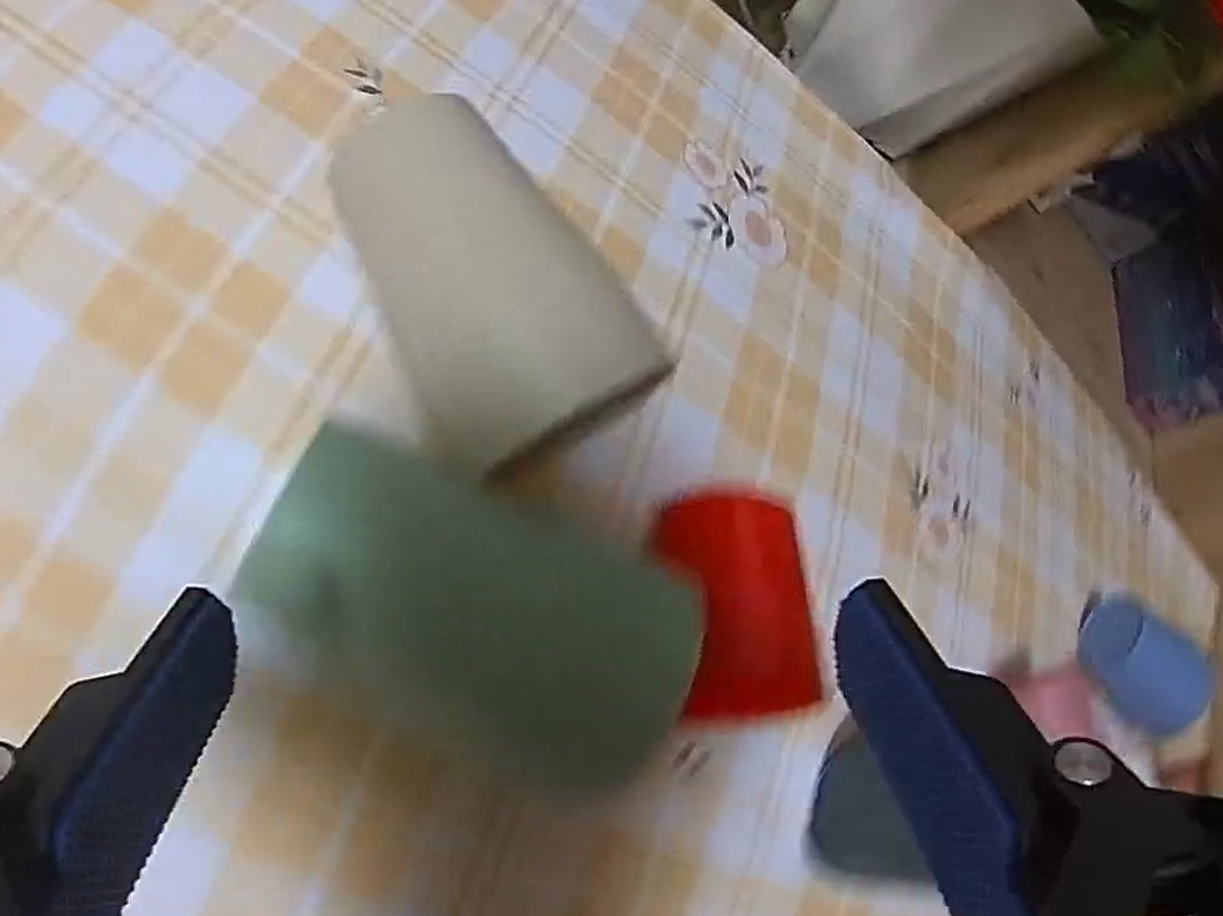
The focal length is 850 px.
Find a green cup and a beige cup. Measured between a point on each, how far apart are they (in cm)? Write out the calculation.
Green cup: at (470, 629), depth ≈ 18.3 cm
Beige cup: at (497, 286), depth ≈ 21.8 cm
Offset in the image plane ≈ 7.9 cm
Depth offset = 21.8 − 18.3 = 3.5 cm
Straight-line distance = √(offset in the image plane² + depth offset²) = √(7.9² + 3.5²) = 8.6 cm
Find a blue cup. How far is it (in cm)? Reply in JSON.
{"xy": [1148, 663], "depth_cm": 38.7}
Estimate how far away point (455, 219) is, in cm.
22.6
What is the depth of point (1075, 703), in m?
0.32
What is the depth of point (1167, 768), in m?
0.40
